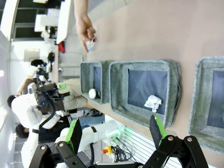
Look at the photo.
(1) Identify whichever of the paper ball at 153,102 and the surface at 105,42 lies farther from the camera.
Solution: the surface at 105,42
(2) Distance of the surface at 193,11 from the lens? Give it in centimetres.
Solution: 29.2 cm
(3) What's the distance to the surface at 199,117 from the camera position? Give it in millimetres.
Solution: 306 mm
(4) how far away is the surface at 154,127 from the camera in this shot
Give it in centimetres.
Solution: 12.3 cm
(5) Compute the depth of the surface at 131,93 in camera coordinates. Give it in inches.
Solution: 22.1 in
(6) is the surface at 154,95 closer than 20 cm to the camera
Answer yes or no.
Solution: no
